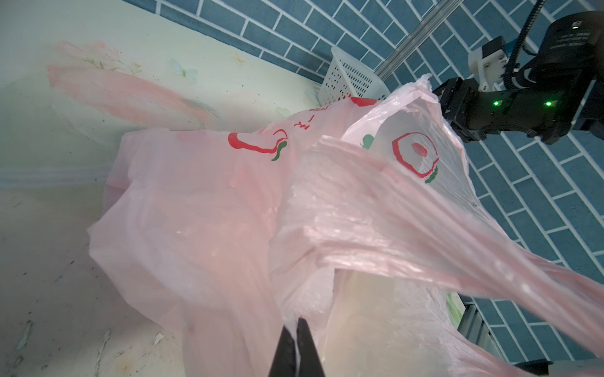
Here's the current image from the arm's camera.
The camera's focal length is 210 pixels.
Q1. Along the viewing direction, how far away is point (311, 61) (cm)? Round it. Use a full sentence.
A1. The scene depth at point (311, 61) is 58cm.

Q2. camera to point (87, 120) distance pls
(in cm) Round it. Use a full sentence.
A2. By my estimate, point (87, 120) is 23cm from the camera.

Q3. How far off is point (207, 27) from whoever took this picture (cm)? Round it. Use a full sentence.
A3. From the viewpoint of this photo, point (207, 27) is 41cm away.

Q4. Give the depth of point (362, 80) relative to the camera. (in cm) Round it. Use a full sentence.
A4. Seen from the camera, point (362, 80) lies at a depth of 65cm.

Q5. Looking at this photo, what's the depth of point (190, 66) (cm)? Round it. Use a full sentence.
A5. From where the picture was taken, point (190, 66) is about 35cm away.

Q6. distance camera point (272, 94)
(in cm) Round it. Use a full sentence.
A6. Looking through the camera, point (272, 94) is about 47cm away.

